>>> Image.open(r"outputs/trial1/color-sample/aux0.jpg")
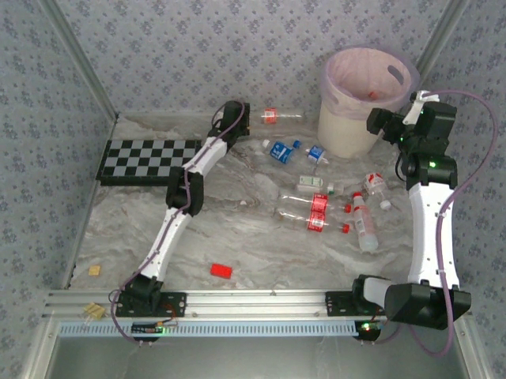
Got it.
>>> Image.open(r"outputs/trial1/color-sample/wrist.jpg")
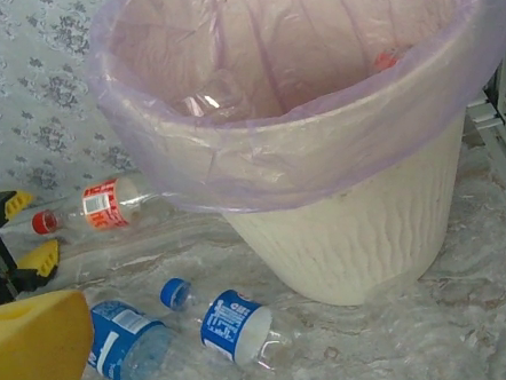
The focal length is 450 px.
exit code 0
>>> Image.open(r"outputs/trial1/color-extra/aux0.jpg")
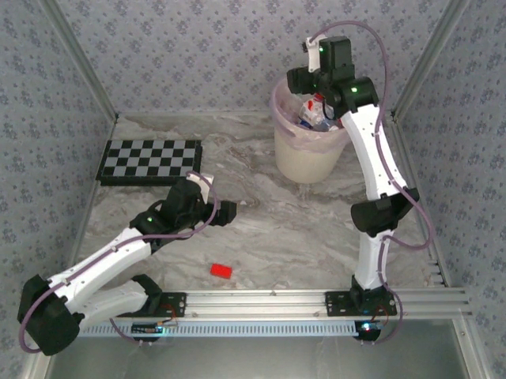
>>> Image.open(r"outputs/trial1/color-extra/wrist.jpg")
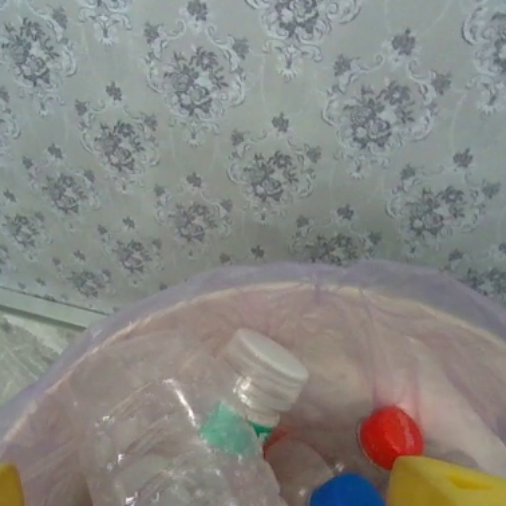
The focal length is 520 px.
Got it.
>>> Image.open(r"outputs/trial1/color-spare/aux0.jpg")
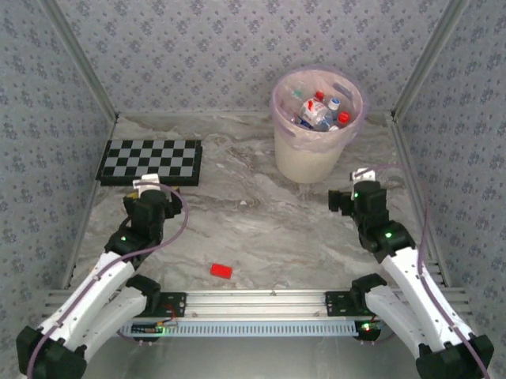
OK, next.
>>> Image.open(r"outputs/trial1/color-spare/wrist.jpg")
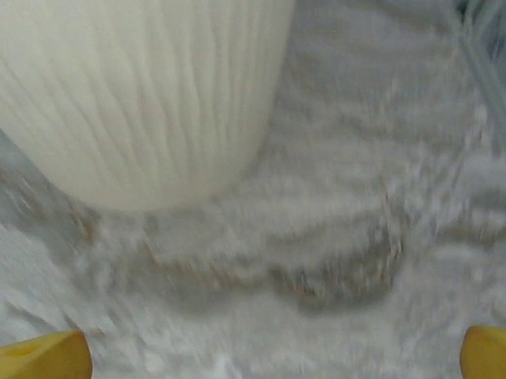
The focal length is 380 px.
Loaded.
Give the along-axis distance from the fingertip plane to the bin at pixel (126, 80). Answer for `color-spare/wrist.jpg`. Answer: 4.9 inches ahead.
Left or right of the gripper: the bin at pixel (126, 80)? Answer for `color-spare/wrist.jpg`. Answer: Left, judging by the image.
